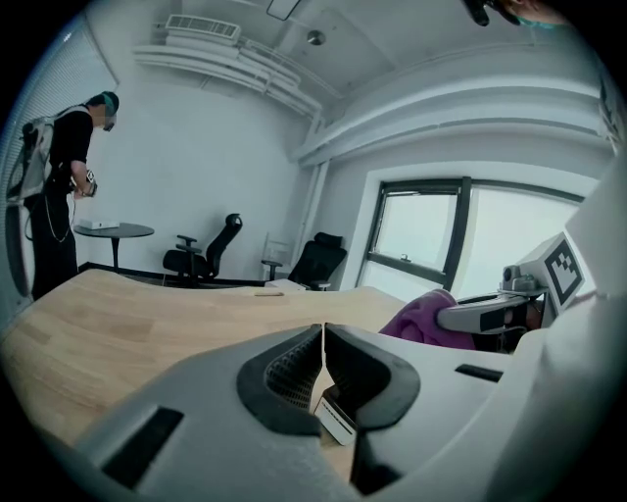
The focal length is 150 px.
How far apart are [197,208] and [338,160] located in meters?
1.922

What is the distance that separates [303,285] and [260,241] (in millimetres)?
1013

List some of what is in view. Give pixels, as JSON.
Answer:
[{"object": "dispenser", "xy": [335, 419]}]

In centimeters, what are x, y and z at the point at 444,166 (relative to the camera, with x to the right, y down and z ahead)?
(100.3, -68.9, 87.5)

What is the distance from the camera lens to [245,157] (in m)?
1.664

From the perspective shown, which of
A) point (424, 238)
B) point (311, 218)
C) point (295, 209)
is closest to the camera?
point (424, 238)

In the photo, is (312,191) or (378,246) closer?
(378,246)

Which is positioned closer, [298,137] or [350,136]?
[350,136]

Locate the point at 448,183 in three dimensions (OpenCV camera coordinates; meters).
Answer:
(1.158, -0.612, 1.007)

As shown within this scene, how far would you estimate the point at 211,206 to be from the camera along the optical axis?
61.91 inches

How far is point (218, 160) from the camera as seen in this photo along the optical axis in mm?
1491

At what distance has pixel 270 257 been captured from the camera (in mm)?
2080

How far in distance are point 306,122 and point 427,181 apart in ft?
6.826

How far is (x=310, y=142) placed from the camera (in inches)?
59.64

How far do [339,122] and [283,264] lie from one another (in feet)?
6.173

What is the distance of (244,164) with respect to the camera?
1681 mm

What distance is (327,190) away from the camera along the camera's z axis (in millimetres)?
1967

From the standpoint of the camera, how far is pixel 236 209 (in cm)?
176.5
